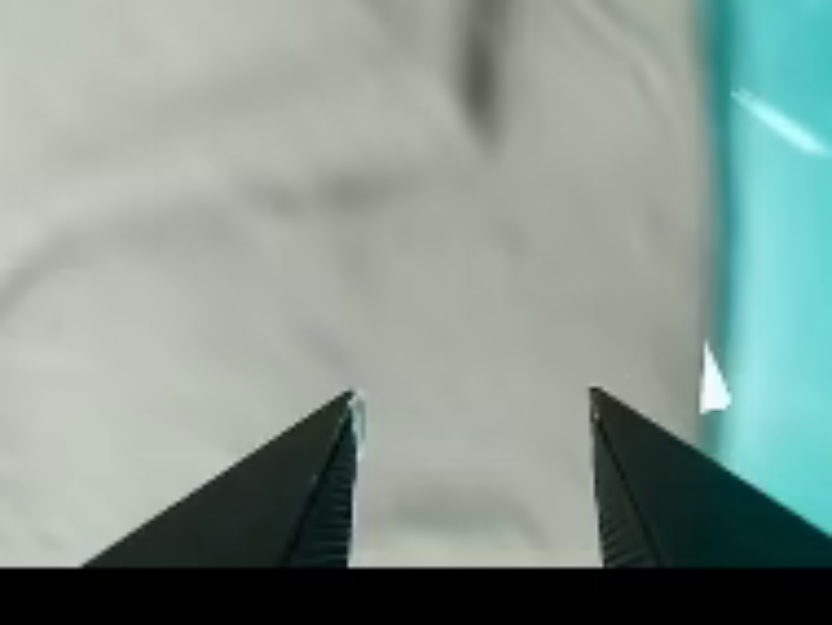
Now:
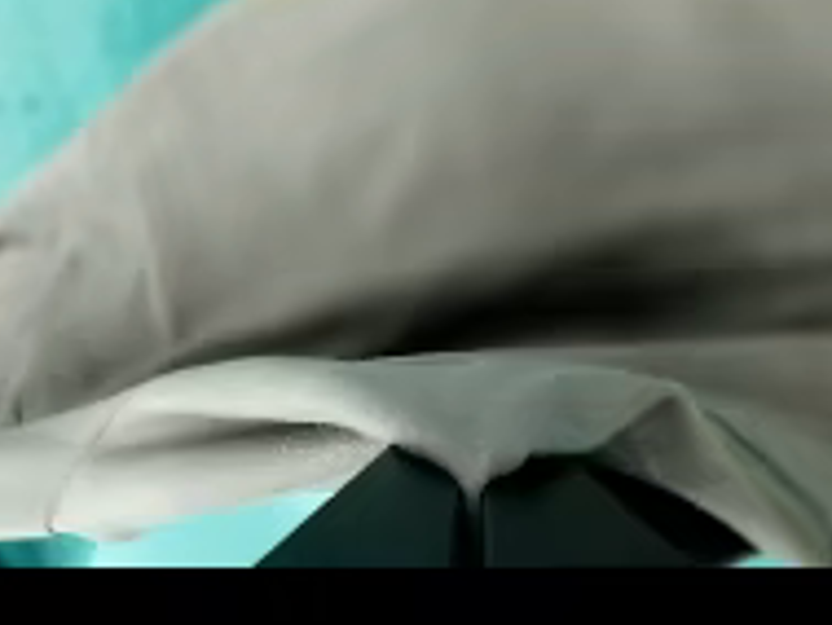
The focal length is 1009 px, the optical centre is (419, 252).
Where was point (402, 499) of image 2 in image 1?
on the gripper
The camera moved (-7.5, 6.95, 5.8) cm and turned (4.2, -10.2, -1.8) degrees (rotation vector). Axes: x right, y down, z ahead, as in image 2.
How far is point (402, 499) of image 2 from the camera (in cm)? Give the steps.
In image 1: it moves with the camera, so can't triangulate
Depth ≈ 14.4 cm
